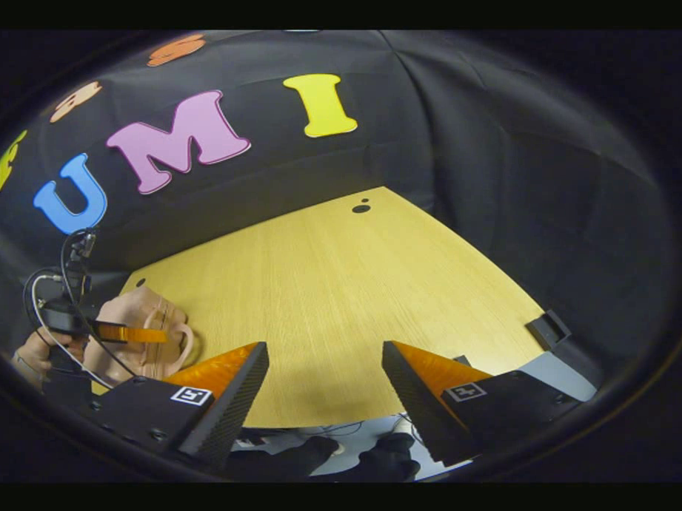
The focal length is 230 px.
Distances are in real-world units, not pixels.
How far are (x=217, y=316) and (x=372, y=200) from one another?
56.9 centimetres

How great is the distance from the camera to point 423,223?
0.537 meters

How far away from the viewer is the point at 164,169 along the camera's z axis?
0.421m

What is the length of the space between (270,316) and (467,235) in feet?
2.641

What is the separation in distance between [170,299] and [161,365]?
294 millimetres

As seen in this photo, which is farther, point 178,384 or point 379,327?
point 379,327

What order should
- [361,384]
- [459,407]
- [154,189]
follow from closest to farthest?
[459,407]
[361,384]
[154,189]

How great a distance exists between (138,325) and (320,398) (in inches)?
13.51

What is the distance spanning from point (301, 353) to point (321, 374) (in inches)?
2.04

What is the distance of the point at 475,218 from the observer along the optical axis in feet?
2.434

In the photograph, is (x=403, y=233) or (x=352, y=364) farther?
(x=403, y=233)

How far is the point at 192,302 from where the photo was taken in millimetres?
457

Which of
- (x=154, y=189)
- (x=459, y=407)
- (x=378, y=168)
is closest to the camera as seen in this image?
(x=459, y=407)

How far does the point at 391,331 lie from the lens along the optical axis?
12.56 inches

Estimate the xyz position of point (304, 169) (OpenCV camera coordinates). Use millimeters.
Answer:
(-102, -297, 623)

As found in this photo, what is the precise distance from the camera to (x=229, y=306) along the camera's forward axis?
425mm

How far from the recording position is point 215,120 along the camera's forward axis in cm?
39.7

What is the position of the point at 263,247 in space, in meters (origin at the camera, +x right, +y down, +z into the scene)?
(-0.207, -0.027, 0.580)

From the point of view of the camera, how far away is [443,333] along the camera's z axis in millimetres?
295

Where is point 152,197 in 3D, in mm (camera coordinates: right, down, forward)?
(-548, -221, 452)

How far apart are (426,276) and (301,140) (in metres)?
0.514

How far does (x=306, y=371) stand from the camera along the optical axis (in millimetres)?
284

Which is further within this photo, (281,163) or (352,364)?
(281,163)
